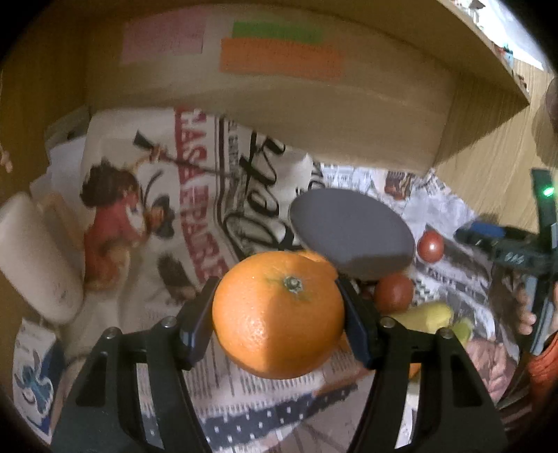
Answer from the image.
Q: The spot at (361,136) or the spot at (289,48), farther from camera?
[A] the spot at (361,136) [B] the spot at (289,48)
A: [A] the spot at (361,136)
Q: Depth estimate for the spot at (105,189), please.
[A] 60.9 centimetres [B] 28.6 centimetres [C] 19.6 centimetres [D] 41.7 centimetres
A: [C] 19.6 centimetres
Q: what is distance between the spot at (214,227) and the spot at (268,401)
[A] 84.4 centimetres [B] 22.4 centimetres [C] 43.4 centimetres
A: [B] 22.4 centimetres
